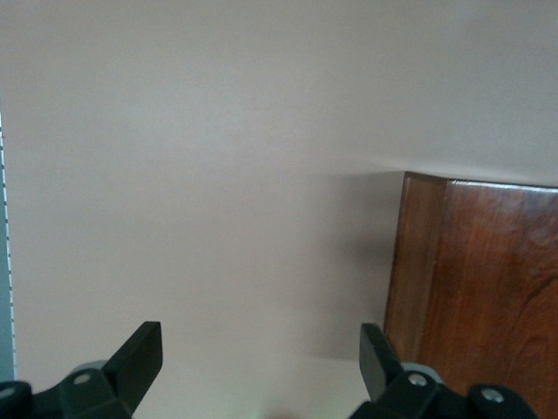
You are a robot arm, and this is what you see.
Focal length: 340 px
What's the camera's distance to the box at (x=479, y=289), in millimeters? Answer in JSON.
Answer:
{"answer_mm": 455}
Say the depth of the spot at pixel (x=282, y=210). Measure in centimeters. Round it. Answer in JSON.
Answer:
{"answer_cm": 68}
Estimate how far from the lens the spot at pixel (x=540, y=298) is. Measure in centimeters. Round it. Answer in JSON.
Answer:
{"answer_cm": 45}
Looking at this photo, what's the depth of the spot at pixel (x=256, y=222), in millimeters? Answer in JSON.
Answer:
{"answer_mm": 689}
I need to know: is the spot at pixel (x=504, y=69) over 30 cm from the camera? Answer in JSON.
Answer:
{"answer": true}
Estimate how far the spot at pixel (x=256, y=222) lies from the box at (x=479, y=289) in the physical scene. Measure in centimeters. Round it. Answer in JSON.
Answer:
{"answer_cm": 41}
